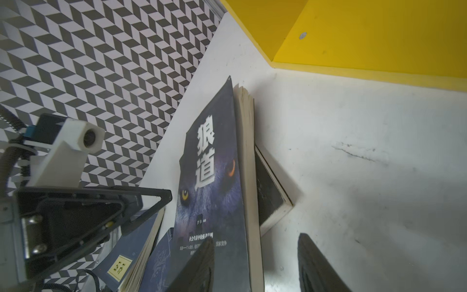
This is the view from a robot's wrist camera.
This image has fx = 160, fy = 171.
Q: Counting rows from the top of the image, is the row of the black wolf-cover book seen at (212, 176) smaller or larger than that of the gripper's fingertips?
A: Smaller.
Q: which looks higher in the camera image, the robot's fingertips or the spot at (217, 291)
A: The robot's fingertips.
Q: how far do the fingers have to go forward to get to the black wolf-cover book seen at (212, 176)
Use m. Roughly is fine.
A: ~0.11 m.
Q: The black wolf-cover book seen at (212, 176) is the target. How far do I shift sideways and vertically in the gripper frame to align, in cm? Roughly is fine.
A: Left by 3 cm / down by 3 cm.
